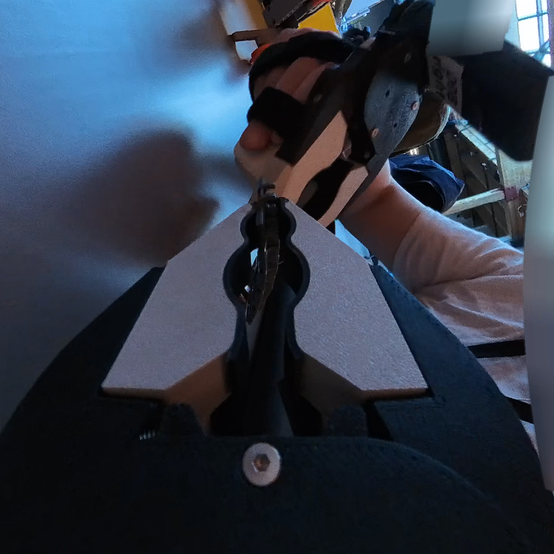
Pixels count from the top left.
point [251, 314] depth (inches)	6
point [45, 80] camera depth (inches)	5
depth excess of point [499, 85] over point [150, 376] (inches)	3
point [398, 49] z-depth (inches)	6
